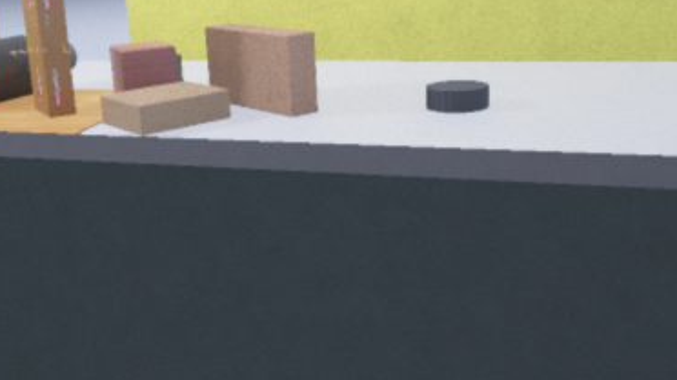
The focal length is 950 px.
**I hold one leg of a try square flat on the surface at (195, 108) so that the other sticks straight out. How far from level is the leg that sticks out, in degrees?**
approximately 0°

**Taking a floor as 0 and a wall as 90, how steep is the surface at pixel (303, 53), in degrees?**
approximately 90°

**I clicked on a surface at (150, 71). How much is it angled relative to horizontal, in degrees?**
approximately 90°

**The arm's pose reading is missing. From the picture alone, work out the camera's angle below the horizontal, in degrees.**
approximately 17°

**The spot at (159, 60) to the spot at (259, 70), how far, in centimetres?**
approximately 10.5 cm

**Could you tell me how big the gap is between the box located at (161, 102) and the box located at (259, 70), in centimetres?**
approximately 3.1 cm

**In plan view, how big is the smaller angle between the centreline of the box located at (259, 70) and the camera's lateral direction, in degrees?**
approximately 50°

